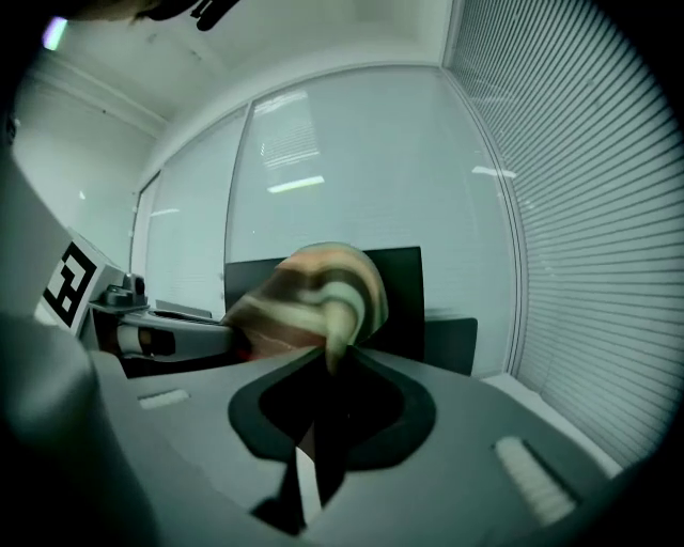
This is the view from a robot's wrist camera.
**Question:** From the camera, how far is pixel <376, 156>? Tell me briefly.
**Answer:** Looks like 22.6 inches.

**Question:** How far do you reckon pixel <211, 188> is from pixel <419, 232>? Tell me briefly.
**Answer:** Around 47.1 inches.

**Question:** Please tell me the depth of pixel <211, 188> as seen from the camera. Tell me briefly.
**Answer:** Somewhere near 31.3 inches.

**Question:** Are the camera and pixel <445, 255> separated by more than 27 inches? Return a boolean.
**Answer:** False

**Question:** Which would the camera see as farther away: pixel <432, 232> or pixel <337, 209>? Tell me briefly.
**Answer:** Farther: pixel <337, 209>

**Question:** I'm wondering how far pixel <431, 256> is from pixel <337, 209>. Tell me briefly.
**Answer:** Roughly 15.4 inches.

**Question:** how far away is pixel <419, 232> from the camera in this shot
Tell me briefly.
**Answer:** Roughly 21.1 inches from the viewpoint.

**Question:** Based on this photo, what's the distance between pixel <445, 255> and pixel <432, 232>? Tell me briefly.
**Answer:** Somewhere around 3.7 inches.

